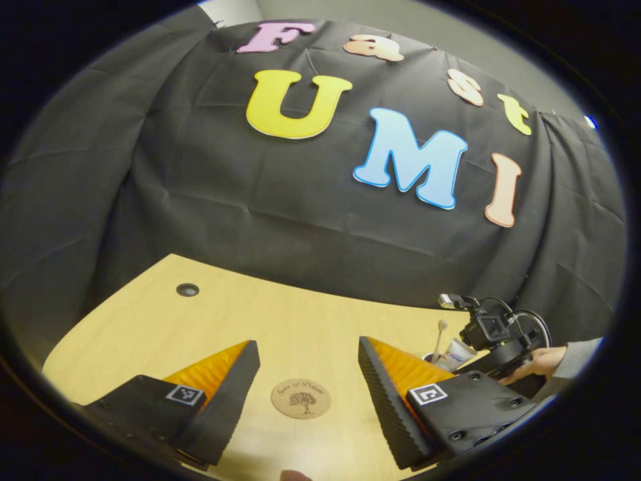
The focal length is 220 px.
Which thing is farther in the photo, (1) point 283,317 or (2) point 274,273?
(2) point 274,273

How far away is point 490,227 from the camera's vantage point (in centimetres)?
72.2

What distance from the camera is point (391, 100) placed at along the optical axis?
62.3 centimetres

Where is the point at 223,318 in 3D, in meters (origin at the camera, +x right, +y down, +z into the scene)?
(-0.224, 0.205, 0.430)

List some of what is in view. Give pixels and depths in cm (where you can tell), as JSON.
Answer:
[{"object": "toothbrush", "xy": [441, 328]}, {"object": "round wooden coaster", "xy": [301, 399], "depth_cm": 27.6}, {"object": "desktop", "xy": [284, 321], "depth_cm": 48.9}]

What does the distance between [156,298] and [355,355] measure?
507 millimetres

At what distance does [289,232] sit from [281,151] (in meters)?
0.327

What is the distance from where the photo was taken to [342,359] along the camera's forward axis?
0.404 m

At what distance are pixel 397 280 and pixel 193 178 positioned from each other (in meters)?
0.911

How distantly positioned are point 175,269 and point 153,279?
93 mm

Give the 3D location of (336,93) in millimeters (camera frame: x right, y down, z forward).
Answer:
(69, -624, 619)

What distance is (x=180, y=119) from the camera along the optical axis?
2.038 ft

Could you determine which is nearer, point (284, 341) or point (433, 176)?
point (284, 341)

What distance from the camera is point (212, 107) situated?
0.622 meters

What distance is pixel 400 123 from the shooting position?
64.4 cm

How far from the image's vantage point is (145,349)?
250mm

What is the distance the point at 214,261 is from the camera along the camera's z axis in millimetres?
762
